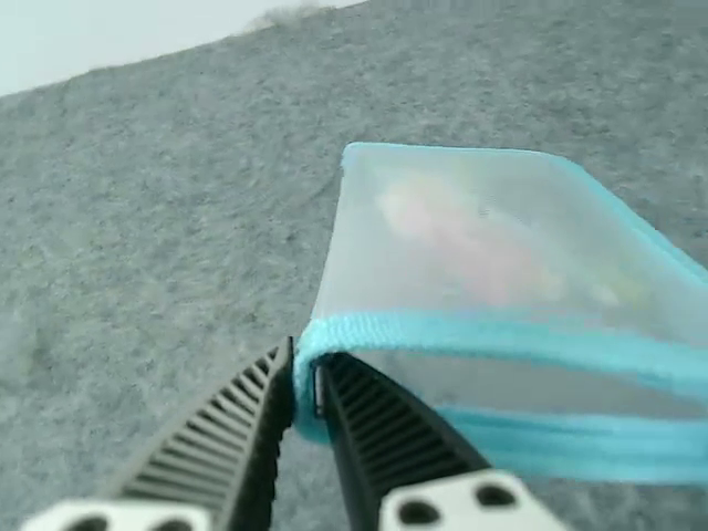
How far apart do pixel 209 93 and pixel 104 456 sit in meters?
0.269

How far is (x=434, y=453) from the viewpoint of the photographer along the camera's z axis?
3.39 inches

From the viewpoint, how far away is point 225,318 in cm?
26.4

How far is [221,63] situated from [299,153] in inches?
5.32

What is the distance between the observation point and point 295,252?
0.284 m

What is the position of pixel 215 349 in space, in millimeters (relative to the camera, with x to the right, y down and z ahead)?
(-69, 42, 254)

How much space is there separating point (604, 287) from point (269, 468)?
0.180m

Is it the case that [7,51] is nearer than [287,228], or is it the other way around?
[287,228]

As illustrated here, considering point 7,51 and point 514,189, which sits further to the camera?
point 7,51

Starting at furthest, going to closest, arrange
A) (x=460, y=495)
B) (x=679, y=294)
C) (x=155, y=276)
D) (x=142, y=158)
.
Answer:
(x=142, y=158)
(x=155, y=276)
(x=679, y=294)
(x=460, y=495)

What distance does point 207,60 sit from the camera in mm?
413

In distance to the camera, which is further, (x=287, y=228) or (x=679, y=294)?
(x=287, y=228)

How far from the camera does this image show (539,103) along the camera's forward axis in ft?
1.089

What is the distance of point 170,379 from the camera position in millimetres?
247

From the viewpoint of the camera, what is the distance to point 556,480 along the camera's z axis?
200mm

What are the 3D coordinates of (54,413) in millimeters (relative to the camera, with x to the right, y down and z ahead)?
(-145, 72, 244)

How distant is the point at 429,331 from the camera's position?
0.370ft

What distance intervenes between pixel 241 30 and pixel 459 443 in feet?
1.400

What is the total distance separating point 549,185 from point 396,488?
223 mm

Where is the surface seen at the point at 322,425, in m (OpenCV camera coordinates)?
(-0.007, 0.038, 0.120)

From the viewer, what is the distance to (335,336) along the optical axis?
11.1 cm

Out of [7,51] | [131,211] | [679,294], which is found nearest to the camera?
[679,294]

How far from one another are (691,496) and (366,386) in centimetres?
16.4
